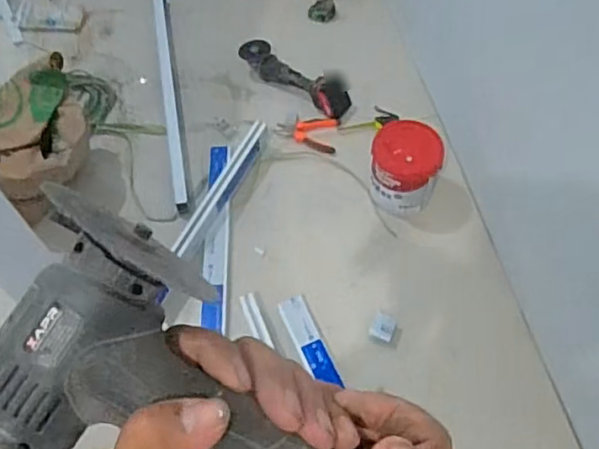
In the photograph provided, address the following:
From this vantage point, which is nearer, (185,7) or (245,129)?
(245,129)

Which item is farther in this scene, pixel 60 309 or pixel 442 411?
pixel 442 411

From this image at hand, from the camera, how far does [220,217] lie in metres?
1.609

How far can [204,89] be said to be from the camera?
6.233 ft

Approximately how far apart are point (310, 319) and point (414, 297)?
286 millimetres

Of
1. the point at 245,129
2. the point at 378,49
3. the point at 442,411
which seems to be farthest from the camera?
the point at 378,49

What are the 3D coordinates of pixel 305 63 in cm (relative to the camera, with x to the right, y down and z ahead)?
(2.1, -54.1, 203.5)

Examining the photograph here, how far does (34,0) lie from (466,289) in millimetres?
1735

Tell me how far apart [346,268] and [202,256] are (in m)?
0.375

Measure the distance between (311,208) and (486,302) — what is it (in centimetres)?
51.0

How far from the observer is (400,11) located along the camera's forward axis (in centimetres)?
190.9

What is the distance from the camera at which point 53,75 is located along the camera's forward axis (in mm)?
1503

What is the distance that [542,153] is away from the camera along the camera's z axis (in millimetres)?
1401

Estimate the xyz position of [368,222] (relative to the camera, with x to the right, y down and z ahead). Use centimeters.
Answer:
(18.6, -0.6, 162.6)

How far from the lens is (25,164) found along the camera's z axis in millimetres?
1530

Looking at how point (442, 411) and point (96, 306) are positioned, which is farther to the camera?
point (442, 411)

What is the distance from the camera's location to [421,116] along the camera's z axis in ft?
5.914

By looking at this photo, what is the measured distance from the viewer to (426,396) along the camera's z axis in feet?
4.701

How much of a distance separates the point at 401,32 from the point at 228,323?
1.067 metres

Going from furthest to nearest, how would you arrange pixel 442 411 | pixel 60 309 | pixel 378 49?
pixel 378 49
pixel 442 411
pixel 60 309

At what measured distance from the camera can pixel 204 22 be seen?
6.843 feet

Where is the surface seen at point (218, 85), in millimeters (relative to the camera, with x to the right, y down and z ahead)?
(-256, -440, 1914)

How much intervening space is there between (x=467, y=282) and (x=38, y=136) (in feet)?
3.759
